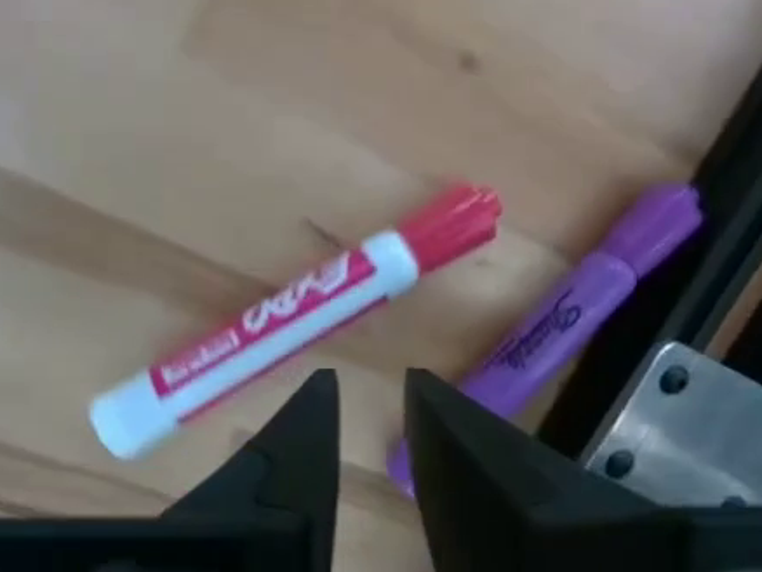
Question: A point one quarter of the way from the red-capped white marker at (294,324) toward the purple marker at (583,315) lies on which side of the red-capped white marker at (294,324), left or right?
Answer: Right.

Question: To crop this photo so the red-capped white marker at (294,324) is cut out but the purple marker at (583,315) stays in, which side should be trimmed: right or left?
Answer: Left.

